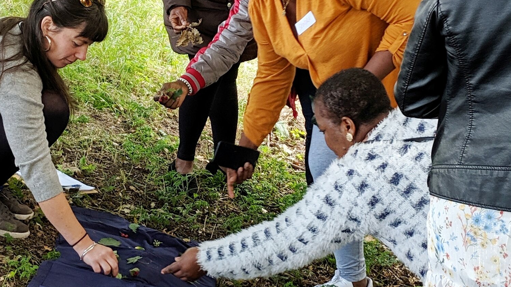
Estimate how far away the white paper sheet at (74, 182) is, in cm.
438.3
